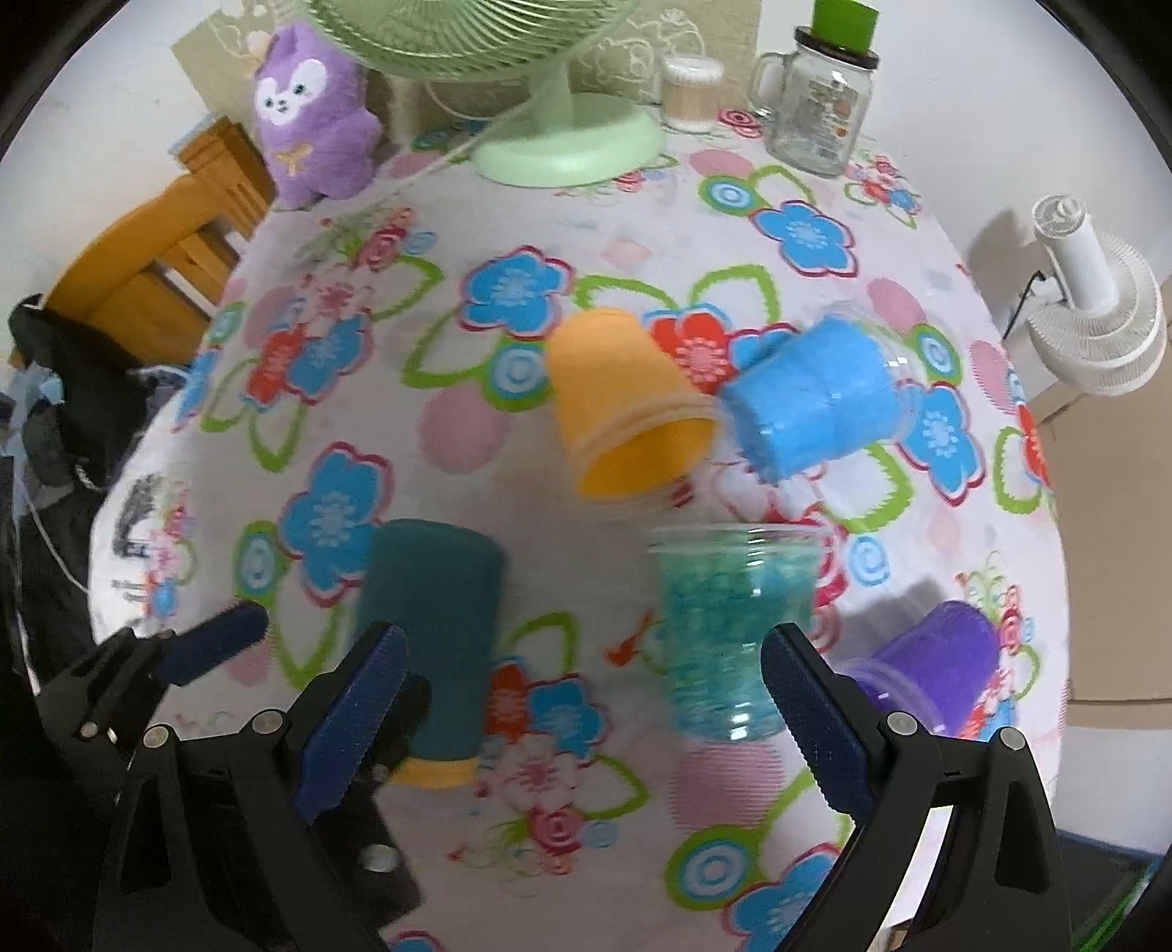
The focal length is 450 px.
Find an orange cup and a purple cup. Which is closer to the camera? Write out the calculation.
Orange cup: pixel (623, 403), depth ≈ 16.3 cm
Purple cup: pixel (940, 663), depth ≈ 13.1 cm
Compare the depths: 13.1 < 16.3
Closer to the camera: purple cup
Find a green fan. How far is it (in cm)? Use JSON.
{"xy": [564, 139], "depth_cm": 28.9}
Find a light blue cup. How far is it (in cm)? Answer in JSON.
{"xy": [817, 391], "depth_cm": 16.9}
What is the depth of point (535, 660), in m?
0.206
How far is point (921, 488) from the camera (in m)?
0.209
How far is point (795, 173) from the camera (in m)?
0.290
